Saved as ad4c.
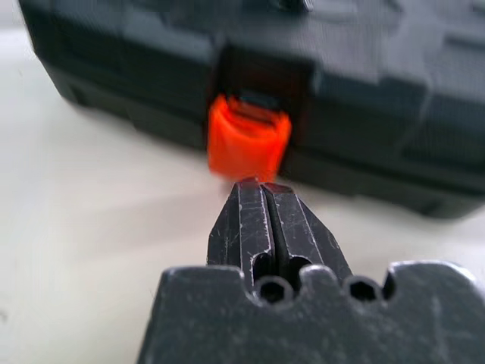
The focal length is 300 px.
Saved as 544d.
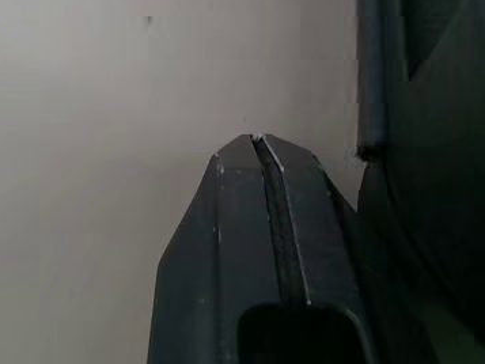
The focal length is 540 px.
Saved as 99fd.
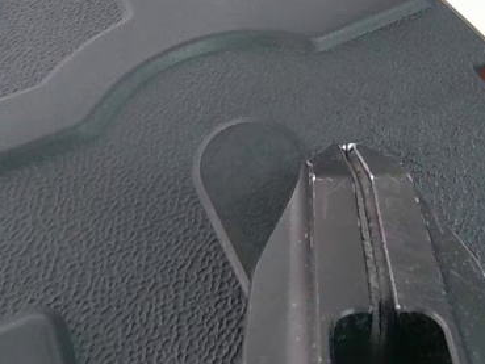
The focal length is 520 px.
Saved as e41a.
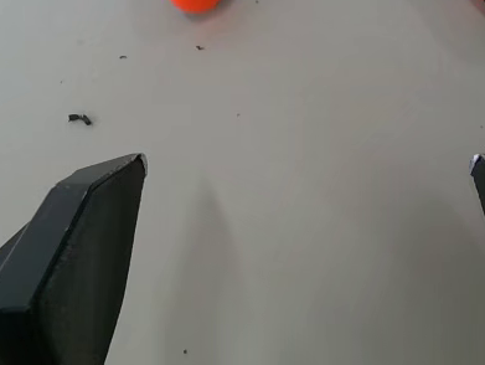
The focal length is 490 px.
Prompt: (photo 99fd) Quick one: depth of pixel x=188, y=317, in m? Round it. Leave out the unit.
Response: 0.10

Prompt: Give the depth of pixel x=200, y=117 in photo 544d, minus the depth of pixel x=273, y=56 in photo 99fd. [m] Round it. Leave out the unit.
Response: -0.03

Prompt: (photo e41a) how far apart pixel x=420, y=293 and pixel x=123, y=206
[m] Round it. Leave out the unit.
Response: 0.06

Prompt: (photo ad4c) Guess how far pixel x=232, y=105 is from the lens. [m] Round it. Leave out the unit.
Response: 0.11

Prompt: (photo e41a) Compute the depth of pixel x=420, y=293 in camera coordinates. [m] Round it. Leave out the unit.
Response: 0.10

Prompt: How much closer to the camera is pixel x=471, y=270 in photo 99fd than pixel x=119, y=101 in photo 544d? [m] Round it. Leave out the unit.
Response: 0.04

